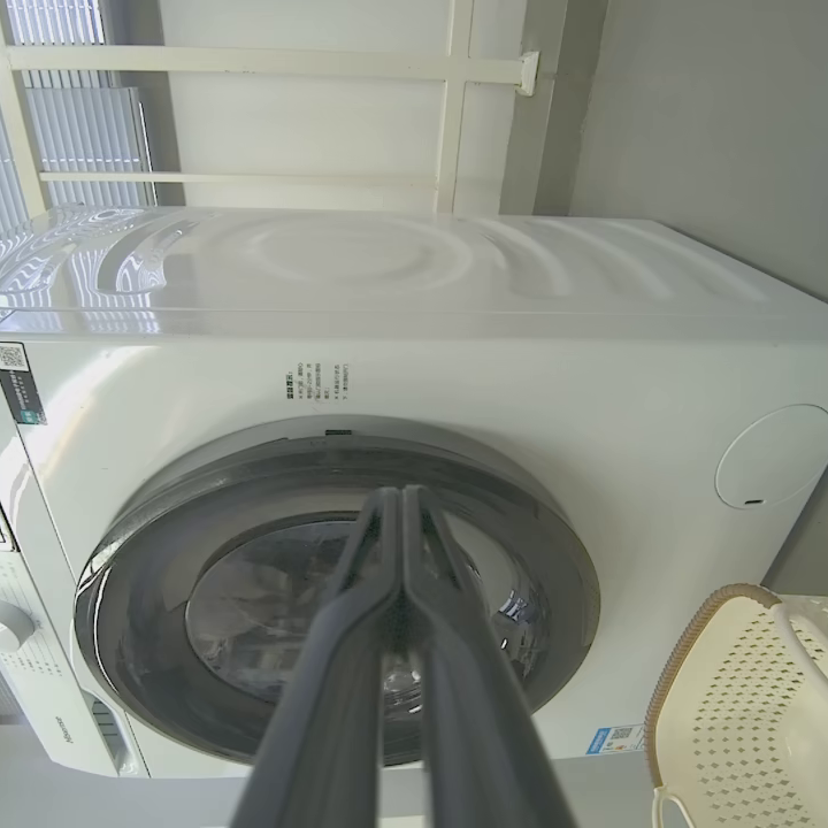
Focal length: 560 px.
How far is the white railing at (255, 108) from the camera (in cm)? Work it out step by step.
True span: about 79.4 cm
Edge pixels: (0, 108), (462, 108)
Span in the image = 462 - 0 = 462 px
Depth = focal length * true span / span in the image = 560 * 79.4 / 462 = 96.2 cm
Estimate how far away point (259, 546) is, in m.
0.45
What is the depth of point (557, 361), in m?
0.39
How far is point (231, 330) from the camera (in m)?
0.38
